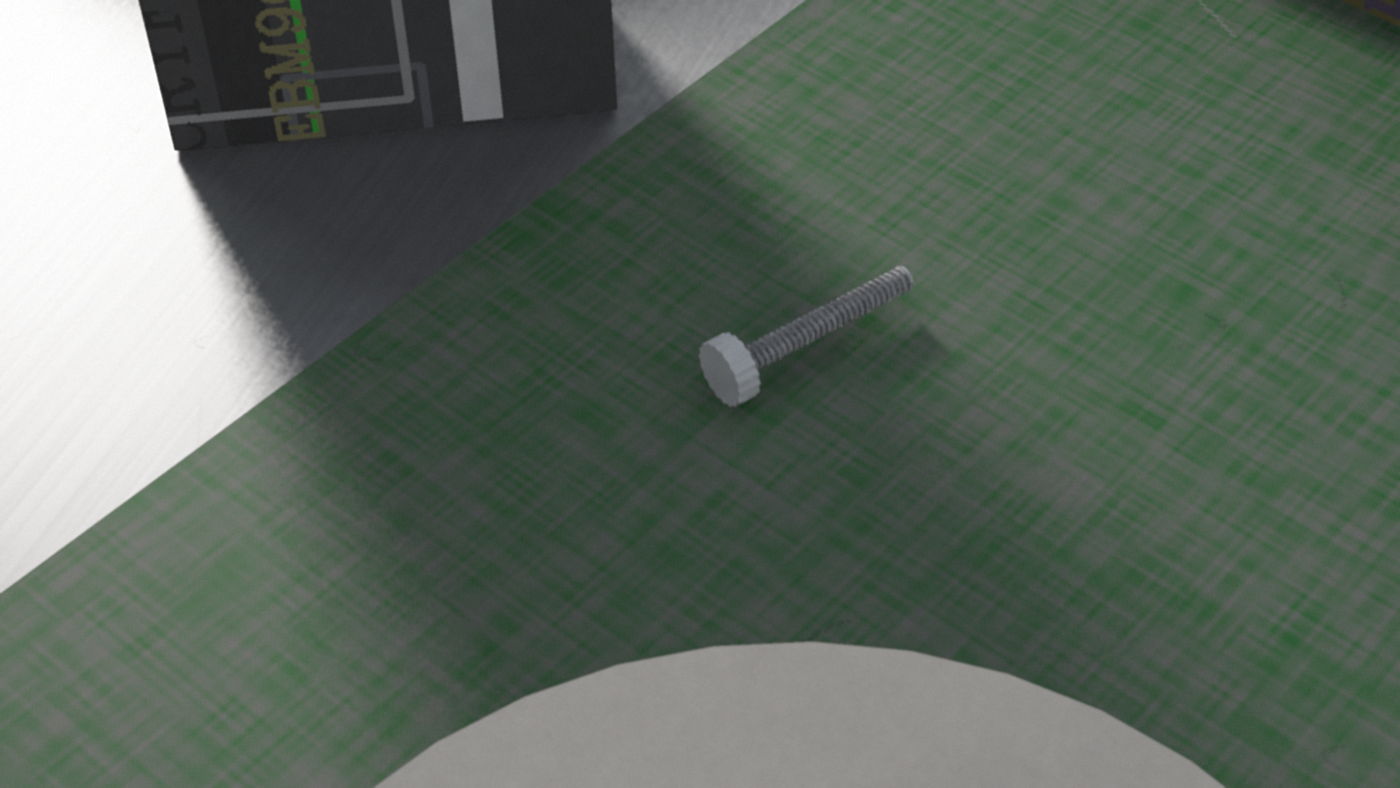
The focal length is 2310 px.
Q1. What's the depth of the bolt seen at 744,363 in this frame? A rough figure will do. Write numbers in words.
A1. Thirty-one centimetres.

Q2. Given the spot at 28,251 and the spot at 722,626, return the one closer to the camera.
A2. The spot at 722,626.

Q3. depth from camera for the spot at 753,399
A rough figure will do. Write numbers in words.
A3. Thirty-two centimetres.

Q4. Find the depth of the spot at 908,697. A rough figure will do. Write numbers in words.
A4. Twenty-two centimetres.

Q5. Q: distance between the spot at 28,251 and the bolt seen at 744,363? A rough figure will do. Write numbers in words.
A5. Eleven centimetres.

